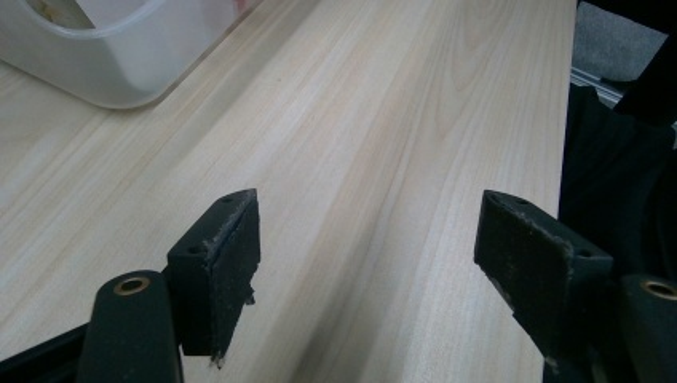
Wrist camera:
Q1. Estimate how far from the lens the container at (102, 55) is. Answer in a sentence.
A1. The container at (102, 55) is at a depth of 5.0 inches.

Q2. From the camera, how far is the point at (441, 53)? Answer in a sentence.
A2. The camera depth at the point at (441, 53) is 8.6 inches.

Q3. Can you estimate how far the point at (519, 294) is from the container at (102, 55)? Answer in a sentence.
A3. The actual distance between the container at (102, 55) and the point at (519, 294) is close to 6.1 inches.

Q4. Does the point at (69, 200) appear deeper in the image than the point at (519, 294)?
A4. yes

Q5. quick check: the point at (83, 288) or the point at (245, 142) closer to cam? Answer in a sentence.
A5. Of the point at (245, 142) and the point at (83, 288), the one nearer the lens is the point at (83, 288).

